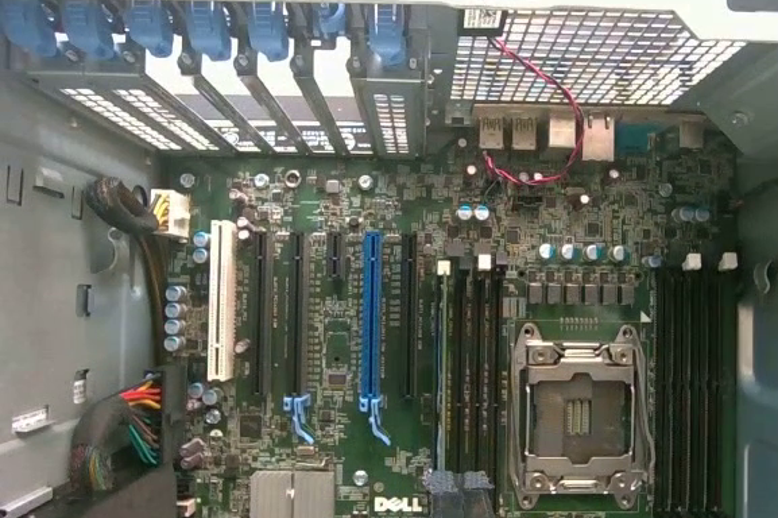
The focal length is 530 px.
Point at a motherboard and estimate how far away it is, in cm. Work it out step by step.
Location: (391, 324)
Opposite edges: (174, 358), (727, 354)
Apparent size = √((727 − 174)² + (358 − 354)²) = 553 px
Physical size ≈ 31.4 cm
Depth = focal length × physical size ÷ apparent size = 530 × 31.4 ÷ 553 = 30.1 cm
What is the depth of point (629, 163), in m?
0.305
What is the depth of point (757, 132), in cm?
23.8
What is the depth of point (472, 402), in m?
0.298
